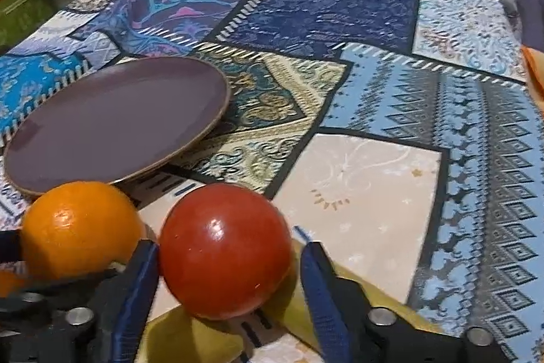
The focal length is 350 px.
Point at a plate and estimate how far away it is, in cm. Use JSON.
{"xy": [121, 121], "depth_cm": 28.1}
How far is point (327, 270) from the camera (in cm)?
9.2
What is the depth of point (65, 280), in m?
0.12
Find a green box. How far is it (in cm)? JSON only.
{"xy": [1, 25], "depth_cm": 113.2}
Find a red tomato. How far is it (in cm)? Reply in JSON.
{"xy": [226, 251], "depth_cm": 10.2}
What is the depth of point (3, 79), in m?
0.34
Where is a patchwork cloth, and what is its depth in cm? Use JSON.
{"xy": [384, 113], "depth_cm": 22.9}
